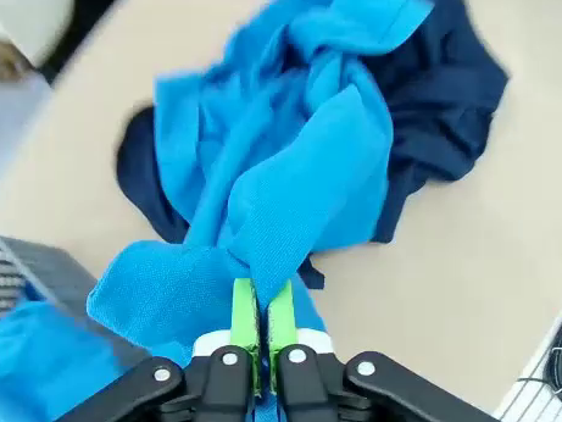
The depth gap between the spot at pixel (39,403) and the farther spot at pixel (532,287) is 17 centimetres.
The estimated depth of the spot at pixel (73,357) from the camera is 26 centimetres.
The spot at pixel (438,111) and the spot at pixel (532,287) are 21 centimetres apart.
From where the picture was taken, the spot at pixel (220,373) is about 9 centimetres away.
